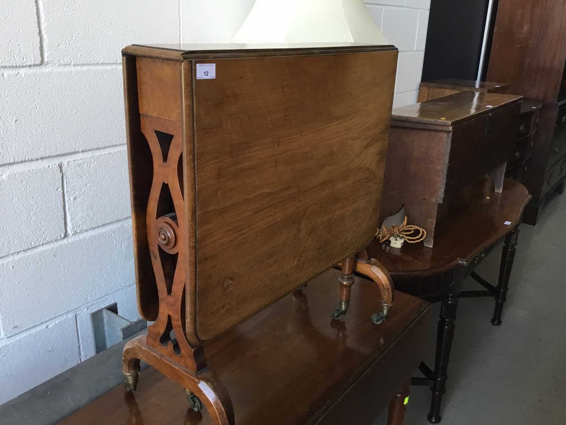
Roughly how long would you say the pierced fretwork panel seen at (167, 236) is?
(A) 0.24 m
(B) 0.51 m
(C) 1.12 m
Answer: (B)
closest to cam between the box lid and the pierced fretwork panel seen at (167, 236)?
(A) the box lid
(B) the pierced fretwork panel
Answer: (B)
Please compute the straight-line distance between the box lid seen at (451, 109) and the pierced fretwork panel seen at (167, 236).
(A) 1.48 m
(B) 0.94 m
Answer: (A)
